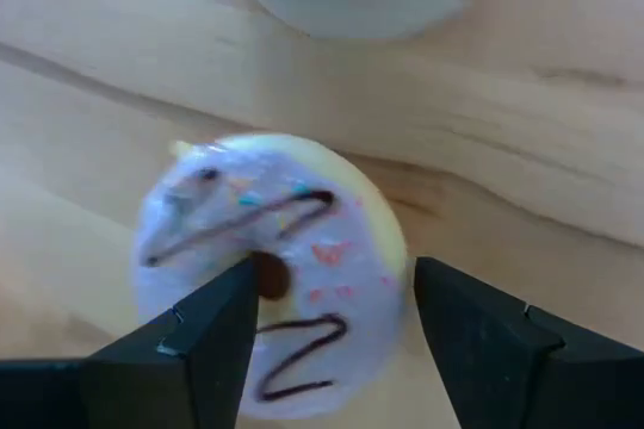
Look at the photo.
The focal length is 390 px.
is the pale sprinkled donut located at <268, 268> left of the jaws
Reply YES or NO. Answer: YES
